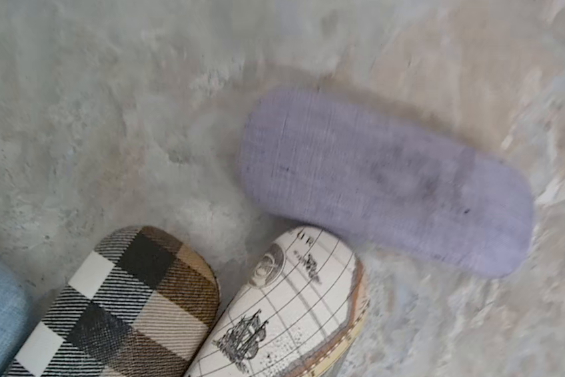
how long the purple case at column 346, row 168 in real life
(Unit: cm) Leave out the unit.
15.9
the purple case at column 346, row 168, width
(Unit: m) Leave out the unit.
0.062
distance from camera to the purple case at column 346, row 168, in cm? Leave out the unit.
21.8
